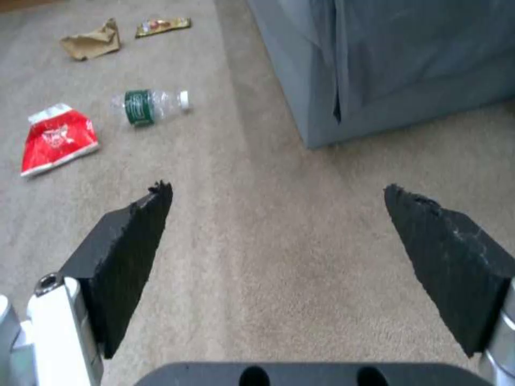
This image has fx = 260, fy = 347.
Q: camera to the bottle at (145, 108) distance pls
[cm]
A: 62.6 cm.
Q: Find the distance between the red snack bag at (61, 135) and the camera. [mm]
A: 603 mm.
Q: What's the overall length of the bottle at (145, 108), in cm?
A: 17.6 cm.
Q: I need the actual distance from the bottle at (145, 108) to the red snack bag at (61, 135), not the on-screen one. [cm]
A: 19.4 cm.
